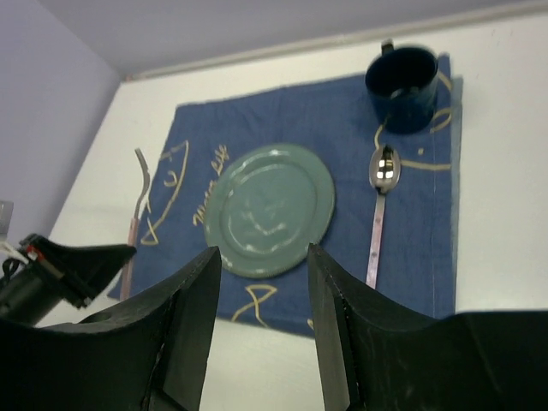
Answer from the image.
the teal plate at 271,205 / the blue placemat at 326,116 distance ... 17.1 cm
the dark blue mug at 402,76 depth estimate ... 46.3 cm
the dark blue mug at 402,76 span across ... 8.6 cm
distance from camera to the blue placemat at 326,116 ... 54.5 cm
